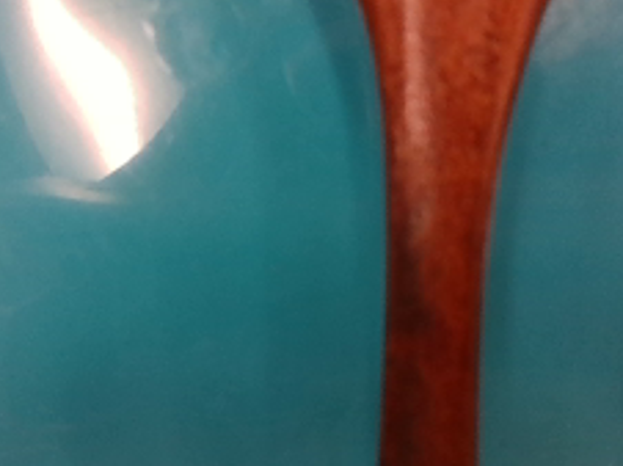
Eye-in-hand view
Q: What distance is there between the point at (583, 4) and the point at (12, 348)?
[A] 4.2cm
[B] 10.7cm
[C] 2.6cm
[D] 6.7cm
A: D
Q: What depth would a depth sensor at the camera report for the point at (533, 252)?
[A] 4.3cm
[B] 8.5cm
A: B
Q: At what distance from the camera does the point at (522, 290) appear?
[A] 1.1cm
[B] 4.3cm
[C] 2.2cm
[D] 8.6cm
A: D
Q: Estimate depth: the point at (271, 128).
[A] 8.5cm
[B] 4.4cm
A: A
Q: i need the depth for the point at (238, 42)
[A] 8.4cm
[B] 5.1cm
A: A
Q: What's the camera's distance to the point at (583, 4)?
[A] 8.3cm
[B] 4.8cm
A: A
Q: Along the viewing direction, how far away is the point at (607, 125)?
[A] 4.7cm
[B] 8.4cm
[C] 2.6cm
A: B
